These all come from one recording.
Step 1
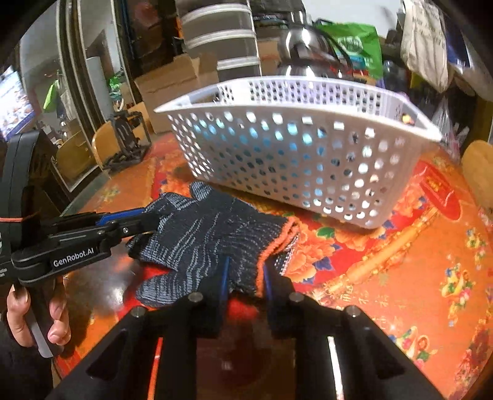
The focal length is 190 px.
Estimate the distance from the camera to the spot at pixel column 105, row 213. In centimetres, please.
16.2 cm.
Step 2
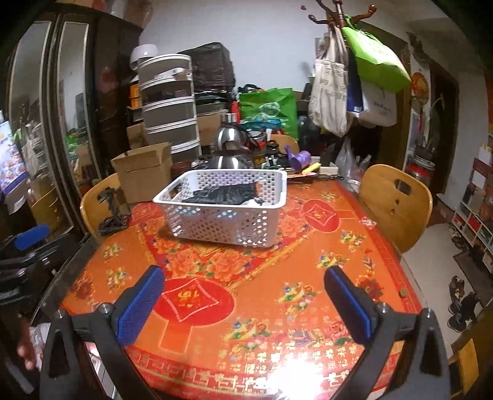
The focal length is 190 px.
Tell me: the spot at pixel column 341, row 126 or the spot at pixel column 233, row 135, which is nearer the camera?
The spot at pixel column 233, row 135.
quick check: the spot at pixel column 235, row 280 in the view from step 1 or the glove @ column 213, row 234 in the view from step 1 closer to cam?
The spot at pixel column 235, row 280 in the view from step 1.
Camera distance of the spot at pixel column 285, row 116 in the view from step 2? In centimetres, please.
110.9 cm.
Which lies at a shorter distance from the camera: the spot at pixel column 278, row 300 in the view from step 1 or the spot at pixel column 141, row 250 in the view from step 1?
The spot at pixel column 278, row 300 in the view from step 1.
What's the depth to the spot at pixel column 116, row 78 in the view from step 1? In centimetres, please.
121.5 cm.
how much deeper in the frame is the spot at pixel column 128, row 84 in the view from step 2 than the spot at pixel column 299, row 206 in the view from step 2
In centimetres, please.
39.8 cm.
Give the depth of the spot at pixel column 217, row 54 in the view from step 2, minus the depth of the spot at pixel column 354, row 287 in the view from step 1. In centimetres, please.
73.9 cm.
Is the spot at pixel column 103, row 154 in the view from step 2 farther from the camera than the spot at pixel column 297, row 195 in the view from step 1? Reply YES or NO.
YES.
